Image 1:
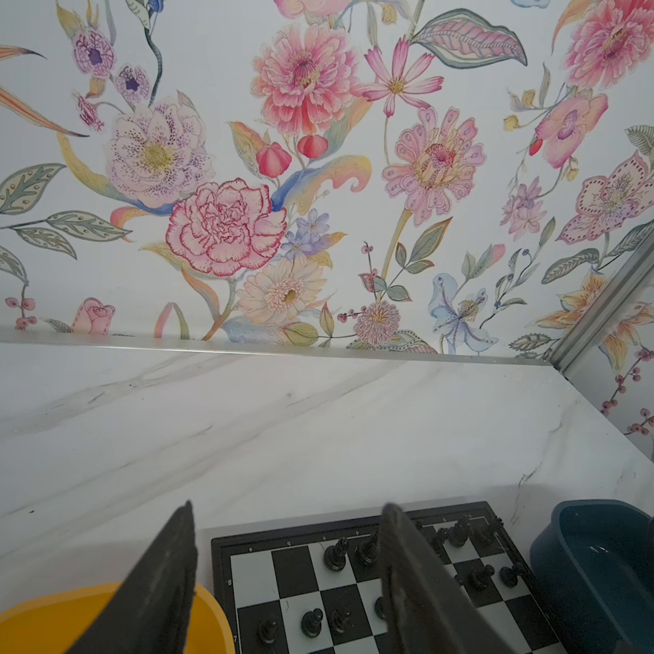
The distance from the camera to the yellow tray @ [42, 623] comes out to 23 cm.
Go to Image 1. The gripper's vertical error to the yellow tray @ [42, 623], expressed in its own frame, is 17 cm down.
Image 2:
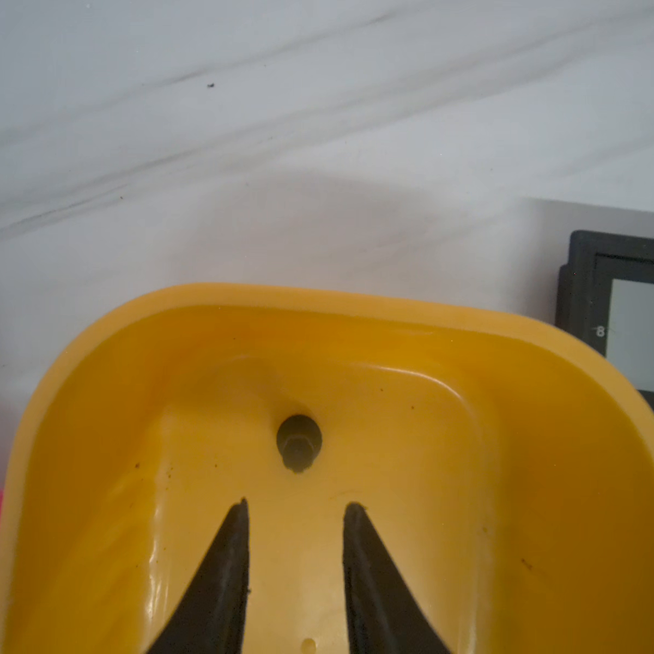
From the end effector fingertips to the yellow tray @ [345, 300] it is 6 cm.
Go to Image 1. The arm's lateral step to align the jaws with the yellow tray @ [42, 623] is 15 cm to the left.
